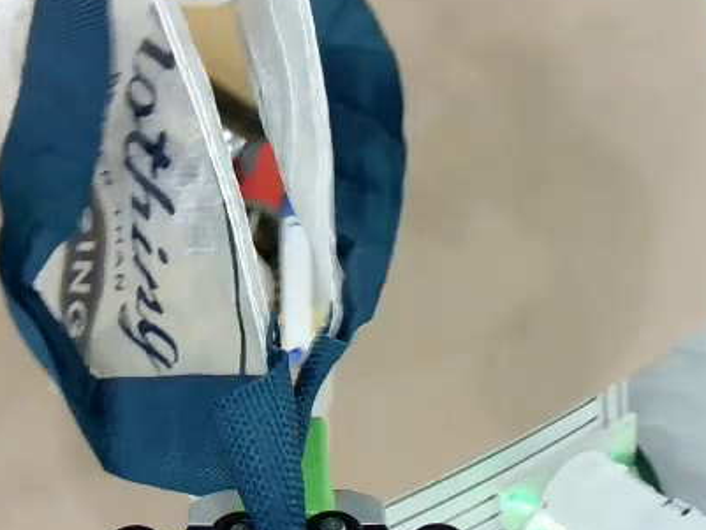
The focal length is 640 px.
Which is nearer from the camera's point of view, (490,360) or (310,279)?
(310,279)

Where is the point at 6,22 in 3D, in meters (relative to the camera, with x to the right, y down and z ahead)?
(-0.198, -0.143, 0.313)

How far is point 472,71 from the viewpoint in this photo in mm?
481

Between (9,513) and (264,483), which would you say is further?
(9,513)

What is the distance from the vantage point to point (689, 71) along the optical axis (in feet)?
2.12

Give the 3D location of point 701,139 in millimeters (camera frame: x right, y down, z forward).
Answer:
(412, -145, 666)

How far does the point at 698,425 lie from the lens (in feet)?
3.87

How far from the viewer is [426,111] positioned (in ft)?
1.52

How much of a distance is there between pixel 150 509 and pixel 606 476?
797mm

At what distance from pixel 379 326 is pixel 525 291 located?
0.15 meters

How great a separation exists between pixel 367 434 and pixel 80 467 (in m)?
0.21

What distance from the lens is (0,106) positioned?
31.9 centimetres

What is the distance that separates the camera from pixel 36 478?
34.9 cm

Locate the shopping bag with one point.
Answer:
(180, 275)

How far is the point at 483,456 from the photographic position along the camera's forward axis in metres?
0.53

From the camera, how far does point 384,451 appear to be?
477mm

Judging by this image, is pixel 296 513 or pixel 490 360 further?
pixel 490 360

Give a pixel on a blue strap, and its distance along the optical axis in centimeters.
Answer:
(270, 472), 10.7 centimeters

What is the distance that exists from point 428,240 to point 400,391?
0.12 meters
